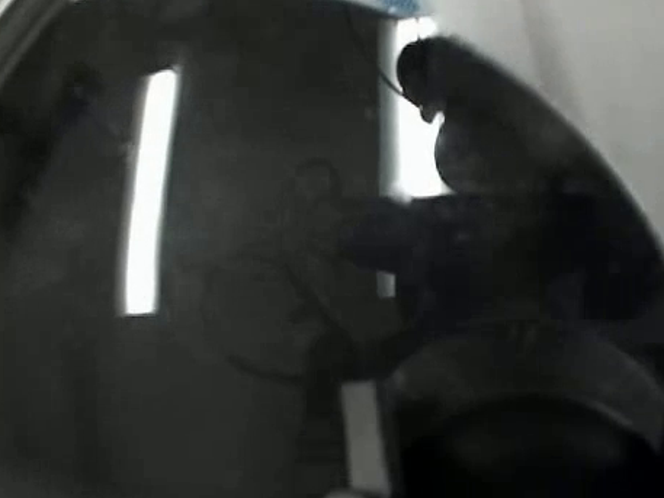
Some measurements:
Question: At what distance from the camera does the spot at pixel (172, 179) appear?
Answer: ~0.203 meters

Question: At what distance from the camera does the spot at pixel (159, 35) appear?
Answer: ~0.205 meters

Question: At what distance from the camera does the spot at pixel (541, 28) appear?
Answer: ~0.350 meters

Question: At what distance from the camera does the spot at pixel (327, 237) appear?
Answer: ~0.198 meters

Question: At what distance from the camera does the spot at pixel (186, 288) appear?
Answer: ~0.202 meters

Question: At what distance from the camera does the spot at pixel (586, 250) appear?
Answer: ~0.197 meters

